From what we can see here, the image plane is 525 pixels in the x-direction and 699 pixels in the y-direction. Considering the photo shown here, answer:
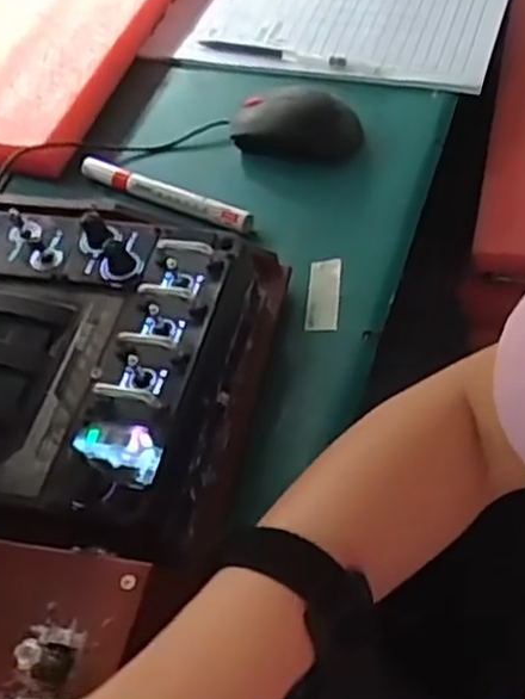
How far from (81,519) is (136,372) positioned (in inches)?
3.15

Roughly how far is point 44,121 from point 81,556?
1.229 ft

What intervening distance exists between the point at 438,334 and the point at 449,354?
0.021 metres

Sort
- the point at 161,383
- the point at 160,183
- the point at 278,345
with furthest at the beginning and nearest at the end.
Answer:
1. the point at 160,183
2. the point at 278,345
3. the point at 161,383

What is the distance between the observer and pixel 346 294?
1.725 ft

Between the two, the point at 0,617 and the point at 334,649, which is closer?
the point at 334,649

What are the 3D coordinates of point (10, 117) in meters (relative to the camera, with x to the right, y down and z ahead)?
(-0.183, -0.170, 0.628)

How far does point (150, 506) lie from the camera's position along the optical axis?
381 millimetres

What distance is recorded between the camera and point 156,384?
1.365 ft

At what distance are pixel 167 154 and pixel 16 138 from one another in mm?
106

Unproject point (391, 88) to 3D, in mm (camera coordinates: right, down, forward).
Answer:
(102, -202, 628)

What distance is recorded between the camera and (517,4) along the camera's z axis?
672mm

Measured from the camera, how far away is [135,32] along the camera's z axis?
67.5cm

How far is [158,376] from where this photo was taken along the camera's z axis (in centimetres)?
41.8

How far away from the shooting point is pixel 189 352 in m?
0.422

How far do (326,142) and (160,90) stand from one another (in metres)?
0.163

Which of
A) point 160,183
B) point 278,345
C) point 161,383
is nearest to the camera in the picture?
point 161,383

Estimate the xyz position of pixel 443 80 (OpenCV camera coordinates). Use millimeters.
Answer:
(141, -208, 621)

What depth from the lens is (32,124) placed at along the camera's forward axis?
2.031ft

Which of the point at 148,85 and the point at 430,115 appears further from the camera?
the point at 148,85

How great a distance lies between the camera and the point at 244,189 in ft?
1.927

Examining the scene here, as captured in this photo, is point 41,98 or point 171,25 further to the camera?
point 171,25

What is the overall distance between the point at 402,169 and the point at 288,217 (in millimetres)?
93
